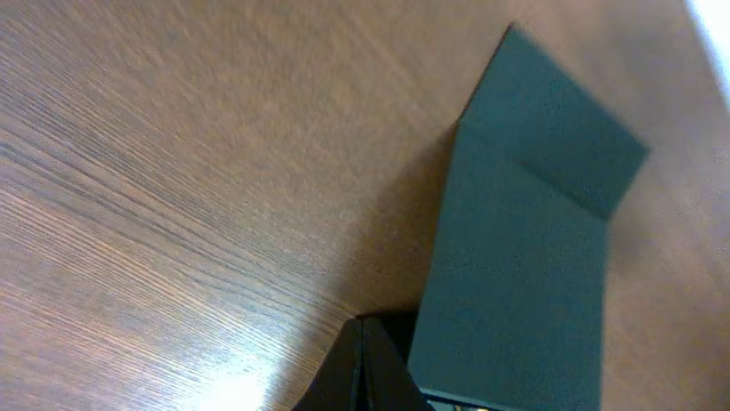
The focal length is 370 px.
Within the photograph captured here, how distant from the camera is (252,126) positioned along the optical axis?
0.739ft

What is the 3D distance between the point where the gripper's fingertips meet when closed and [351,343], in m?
0.019

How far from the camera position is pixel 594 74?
0.305 m

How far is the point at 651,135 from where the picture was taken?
1.141 ft

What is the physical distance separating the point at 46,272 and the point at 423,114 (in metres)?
0.251

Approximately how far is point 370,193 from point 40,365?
228mm

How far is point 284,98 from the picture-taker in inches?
8.96

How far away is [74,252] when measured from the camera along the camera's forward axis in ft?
0.688

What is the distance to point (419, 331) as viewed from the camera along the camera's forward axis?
0.726 feet

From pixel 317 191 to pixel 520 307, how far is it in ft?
0.556

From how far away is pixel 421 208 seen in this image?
0.281 metres

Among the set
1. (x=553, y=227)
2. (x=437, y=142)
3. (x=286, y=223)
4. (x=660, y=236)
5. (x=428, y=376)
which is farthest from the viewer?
(x=660, y=236)

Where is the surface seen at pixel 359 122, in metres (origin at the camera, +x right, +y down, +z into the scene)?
(-0.004, -0.056, 0.248)

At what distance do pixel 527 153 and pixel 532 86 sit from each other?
0.053 metres

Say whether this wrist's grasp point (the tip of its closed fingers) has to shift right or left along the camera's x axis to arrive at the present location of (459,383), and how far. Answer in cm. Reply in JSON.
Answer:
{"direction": "right", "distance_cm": 5.9}

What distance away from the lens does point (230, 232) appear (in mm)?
237

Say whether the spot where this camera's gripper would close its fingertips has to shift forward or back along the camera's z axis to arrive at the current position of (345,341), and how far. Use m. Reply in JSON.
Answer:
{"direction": "back", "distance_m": 0.018}

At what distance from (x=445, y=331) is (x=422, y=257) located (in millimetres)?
73

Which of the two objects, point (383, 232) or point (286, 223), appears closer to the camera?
point (286, 223)

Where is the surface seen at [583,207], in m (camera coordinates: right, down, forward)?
(0.201, 0.001, 0.341)

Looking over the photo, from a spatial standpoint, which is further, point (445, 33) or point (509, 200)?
point (509, 200)

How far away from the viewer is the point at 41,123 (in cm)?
19.0

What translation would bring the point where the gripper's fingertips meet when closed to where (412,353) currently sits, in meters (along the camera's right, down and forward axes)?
(0.028, 0.052, 0.121)

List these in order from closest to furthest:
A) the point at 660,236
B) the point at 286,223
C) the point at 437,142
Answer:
the point at 286,223
the point at 437,142
the point at 660,236

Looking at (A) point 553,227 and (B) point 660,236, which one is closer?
(A) point 553,227

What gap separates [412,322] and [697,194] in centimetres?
35.1

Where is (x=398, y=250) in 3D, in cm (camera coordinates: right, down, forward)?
(2.5, 3.4, 28.4)
